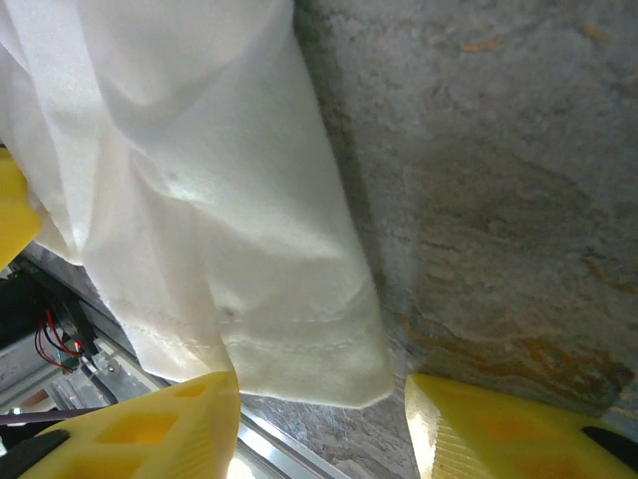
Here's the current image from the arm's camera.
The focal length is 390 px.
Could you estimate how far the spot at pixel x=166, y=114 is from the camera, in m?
Roughly 0.081 metres.
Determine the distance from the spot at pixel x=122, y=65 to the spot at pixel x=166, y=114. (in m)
It's about 0.018 metres.
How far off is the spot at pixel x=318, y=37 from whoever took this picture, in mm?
I'd say 63 millimetres.
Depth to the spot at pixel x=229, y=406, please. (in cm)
About 8.5 centimetres from the camera.
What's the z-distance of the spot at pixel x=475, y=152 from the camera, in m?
Looks like 0.056 metres.
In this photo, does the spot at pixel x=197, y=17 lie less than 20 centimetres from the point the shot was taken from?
yes
